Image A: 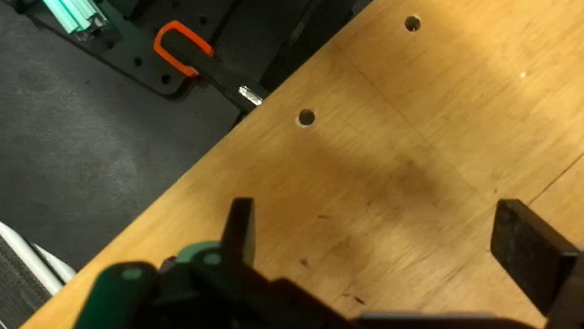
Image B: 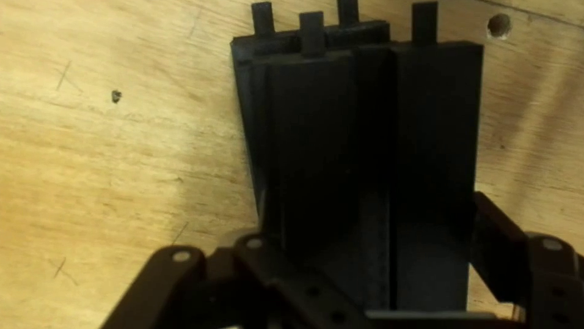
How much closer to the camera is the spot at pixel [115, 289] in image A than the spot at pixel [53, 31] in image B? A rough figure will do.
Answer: 3 in.
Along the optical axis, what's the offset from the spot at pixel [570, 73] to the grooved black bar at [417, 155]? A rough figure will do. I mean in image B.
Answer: -2 in.
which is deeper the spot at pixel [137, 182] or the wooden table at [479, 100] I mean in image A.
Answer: The spot at pixel [137, 182].
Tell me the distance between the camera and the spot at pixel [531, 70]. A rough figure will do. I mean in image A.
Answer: 10 in.
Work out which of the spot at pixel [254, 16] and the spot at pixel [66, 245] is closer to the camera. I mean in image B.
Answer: The spot at pixel [254, 16].
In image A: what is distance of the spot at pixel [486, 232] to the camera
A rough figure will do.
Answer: 10 in.
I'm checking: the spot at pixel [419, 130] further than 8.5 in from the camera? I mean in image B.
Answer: No.
